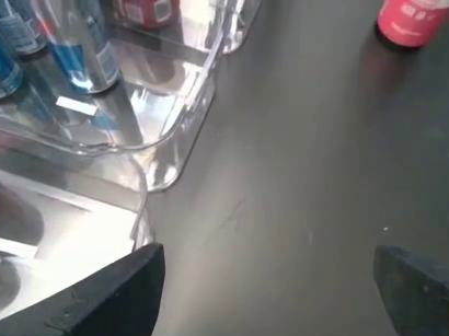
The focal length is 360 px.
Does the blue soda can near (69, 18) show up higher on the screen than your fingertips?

Yes.

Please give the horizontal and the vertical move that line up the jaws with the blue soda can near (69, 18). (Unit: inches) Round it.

5 inches left and 4 inches up to line up with the blue soda can near (69, 18).

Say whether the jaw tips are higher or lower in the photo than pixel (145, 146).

The jaw tips are lower in the photo.

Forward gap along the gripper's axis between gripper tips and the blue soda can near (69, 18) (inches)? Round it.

8 inches more.

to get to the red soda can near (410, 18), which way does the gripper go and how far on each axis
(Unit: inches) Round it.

Roughly 6 inches right, 4 inches up and 12 inches forward.

